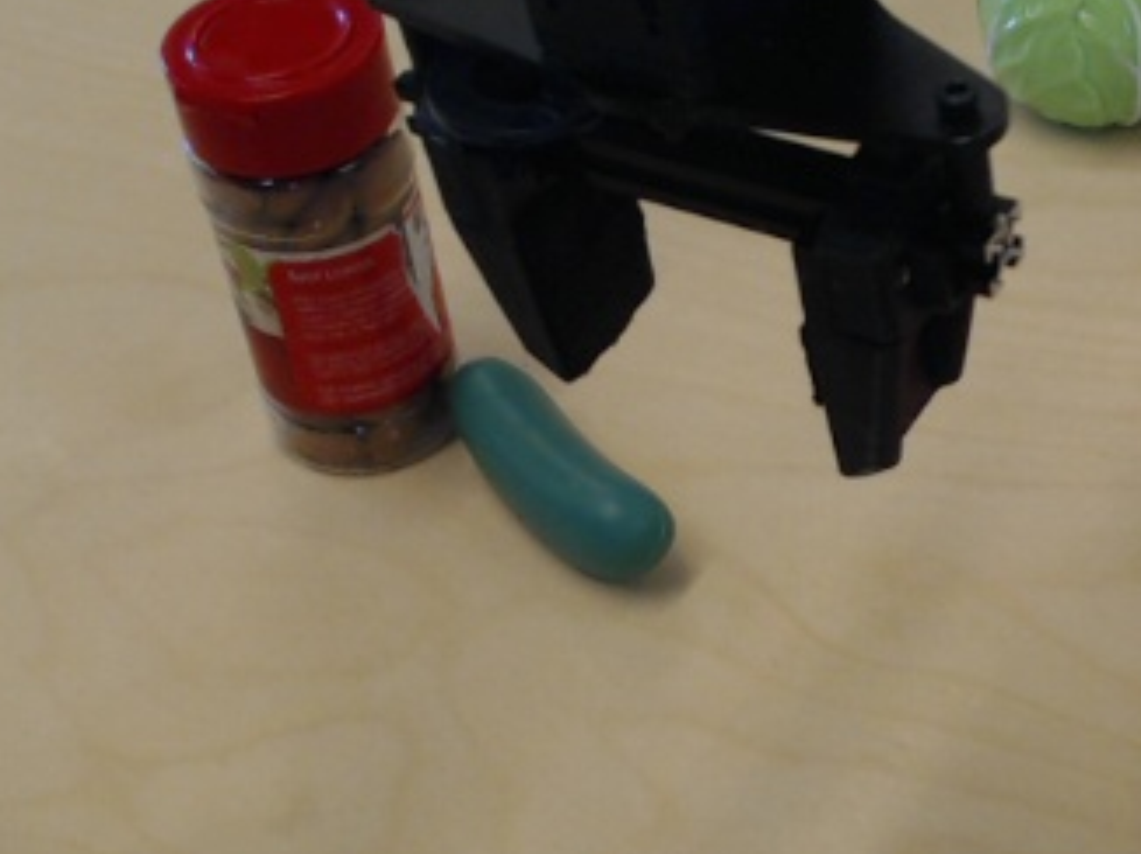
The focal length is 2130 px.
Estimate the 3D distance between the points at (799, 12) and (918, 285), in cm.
4.0
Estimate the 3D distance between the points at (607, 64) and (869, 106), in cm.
3.6
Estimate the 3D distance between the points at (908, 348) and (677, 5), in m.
0.057
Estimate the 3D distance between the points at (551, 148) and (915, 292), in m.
0.061
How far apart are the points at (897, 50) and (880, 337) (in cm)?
3.8
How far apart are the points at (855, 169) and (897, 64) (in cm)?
1.5
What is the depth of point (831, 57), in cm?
28.0
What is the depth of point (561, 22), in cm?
27.8
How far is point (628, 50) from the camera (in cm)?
27.6
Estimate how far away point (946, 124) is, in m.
0.269
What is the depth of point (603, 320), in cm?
34.5
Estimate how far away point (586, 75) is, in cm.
28.4
